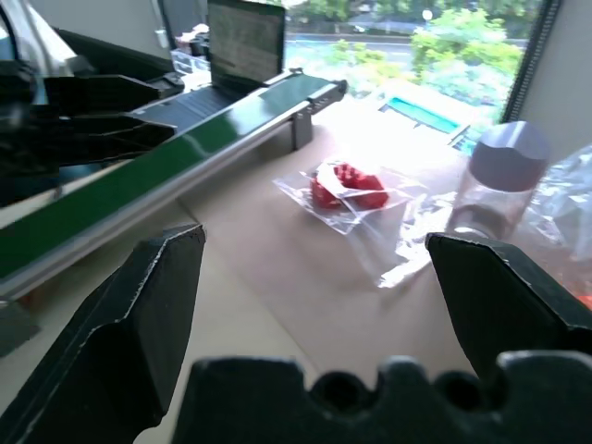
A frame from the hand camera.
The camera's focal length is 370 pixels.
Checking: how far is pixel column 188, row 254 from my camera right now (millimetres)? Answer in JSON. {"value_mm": 87}
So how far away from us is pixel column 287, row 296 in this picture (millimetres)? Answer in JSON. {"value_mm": 376}
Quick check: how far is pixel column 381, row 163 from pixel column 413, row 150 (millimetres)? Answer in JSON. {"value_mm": 64}
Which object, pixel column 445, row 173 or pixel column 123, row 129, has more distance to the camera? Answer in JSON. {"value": "pixel column 445, row 173"}
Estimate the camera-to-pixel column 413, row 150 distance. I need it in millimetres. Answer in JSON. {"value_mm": 554}
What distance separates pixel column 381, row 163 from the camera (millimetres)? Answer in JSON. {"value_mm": 529}
